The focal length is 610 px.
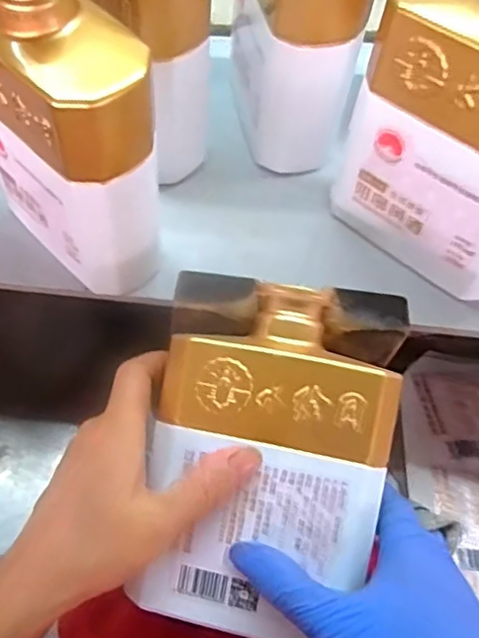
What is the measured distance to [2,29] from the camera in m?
0.244

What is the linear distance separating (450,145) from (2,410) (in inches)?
12.98

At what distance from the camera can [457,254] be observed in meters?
0.339

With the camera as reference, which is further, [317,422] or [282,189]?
[282,189]

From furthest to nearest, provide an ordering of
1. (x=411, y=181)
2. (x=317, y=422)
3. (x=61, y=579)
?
(x=411, y=181) > (x=317, y=422) > (x=61, y=579)

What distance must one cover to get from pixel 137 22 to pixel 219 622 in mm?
289

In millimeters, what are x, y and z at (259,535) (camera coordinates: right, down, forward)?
(8, 101, 282)

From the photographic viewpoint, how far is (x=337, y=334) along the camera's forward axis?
323 mm

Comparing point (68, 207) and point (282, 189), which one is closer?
point (68, 207)

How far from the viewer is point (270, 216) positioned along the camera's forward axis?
383mm

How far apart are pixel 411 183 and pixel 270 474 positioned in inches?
6.52

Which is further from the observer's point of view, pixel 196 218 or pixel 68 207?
pixel 196 218

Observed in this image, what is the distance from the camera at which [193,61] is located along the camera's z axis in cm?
33.3

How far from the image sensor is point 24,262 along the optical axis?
39.0 centimetres

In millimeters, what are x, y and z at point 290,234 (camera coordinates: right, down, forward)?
(28, -50, 375)

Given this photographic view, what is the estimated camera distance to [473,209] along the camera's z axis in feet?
1.037

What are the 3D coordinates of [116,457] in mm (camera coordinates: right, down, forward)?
(-58, 65, 276)

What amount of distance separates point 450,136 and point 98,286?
0.630ft

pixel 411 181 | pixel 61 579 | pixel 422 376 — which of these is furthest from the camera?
pixel 422 376

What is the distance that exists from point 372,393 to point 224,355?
70 mm

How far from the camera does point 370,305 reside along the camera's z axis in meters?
0.327

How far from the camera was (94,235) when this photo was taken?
0.994ft

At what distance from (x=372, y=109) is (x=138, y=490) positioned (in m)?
0.219
